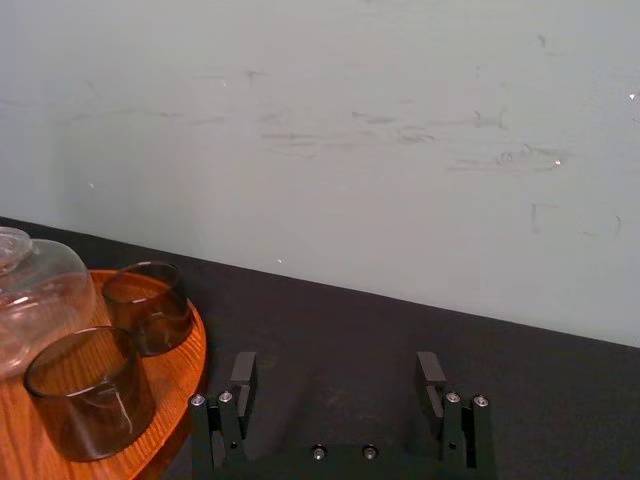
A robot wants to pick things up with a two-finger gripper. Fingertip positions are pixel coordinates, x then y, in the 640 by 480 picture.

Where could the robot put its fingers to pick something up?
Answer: [[15, 423], [157, 361]]

